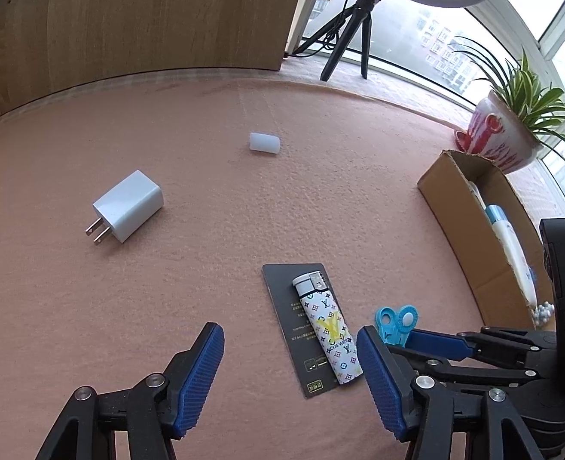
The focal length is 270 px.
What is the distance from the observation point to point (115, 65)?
0.915 ft

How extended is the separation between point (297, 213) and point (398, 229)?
0.110 m

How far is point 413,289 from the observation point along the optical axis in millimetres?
217

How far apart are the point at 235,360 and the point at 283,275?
0.233 ft

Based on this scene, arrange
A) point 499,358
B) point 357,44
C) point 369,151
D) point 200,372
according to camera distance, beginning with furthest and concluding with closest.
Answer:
point 357,44 > point 369,151 > point 499,358 > point 200,372

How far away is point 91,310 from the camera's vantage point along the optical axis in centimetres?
14.1

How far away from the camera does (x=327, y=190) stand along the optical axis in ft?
0.828

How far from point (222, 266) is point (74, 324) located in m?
0.120

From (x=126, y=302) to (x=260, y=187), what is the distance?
5.74 inches

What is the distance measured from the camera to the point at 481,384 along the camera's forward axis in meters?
0.087

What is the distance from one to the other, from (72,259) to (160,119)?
0.176 metres

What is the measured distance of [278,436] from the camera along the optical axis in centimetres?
12.9

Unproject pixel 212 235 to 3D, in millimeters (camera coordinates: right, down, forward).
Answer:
(-53, 4, 196)

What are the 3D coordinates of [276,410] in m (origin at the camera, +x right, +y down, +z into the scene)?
(-0.004, 0.114, 0.139)

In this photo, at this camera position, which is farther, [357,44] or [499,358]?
[357,44]

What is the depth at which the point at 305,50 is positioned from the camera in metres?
0.467

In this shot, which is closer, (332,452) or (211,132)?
(332,452)

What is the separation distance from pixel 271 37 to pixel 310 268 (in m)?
0.363

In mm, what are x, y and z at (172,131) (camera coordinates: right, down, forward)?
(-115, -106, 247)

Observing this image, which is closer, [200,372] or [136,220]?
[200,372]

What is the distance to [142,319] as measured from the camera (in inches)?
5.89

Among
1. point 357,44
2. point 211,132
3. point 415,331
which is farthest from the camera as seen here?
point 357,44

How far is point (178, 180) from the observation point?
0.705 feet
